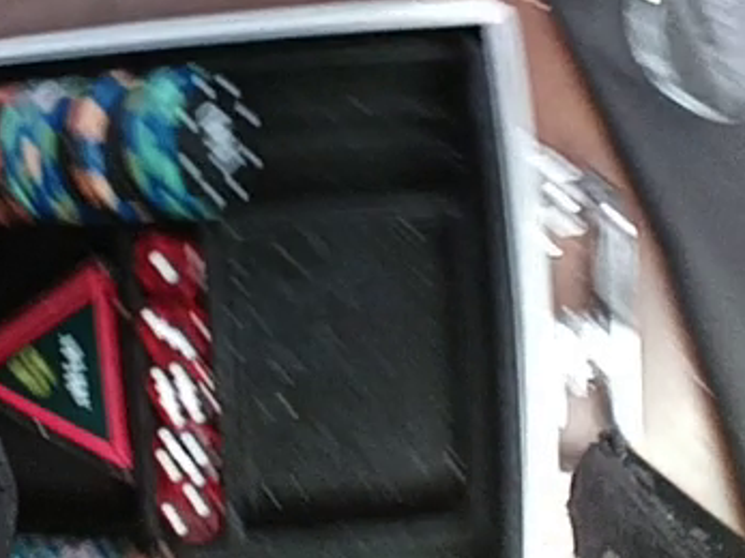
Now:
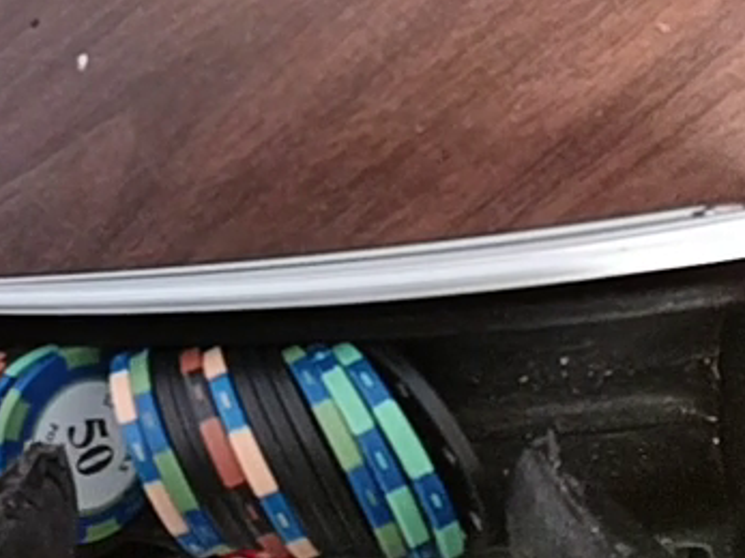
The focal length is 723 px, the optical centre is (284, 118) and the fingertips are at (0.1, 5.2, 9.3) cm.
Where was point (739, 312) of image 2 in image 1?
[447, 70]
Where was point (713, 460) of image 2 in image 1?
[451, 167]
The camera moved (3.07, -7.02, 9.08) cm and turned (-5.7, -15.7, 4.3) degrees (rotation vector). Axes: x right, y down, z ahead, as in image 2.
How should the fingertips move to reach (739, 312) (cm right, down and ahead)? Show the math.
Same point in image 1: (447, 70)
Lens distortion: too large to triangulate
Depth by eye ≈ 9.2 cm
Right of the camera ≈ 6.9 cm
Down from the camera ≈ 2.9 cm
Offset = (right, down, depth) − fingertips = (6.9, 2.9, 9.2) − (0.1, 5.2, 9.3) = (6.8, -2.3, -0.1) cm
Is that point where the fingertips would close? no
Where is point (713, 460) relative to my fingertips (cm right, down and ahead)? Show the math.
Same point in image 1: (451, 167)
Lens distortion: too large to triangulate
Depth by eye ≈ 9.8 cm
Right of the camera ≈ 7.2 cm
Down from the camera ≈ 5.7 cm
Offset = (right, down, depth) − fingertips = (7.2, 5.7, 9.8) − (0.1, 5.2, 9.3) = (7.1, 0.5, 0.5) cm
Is that point where the fingertips would close? no
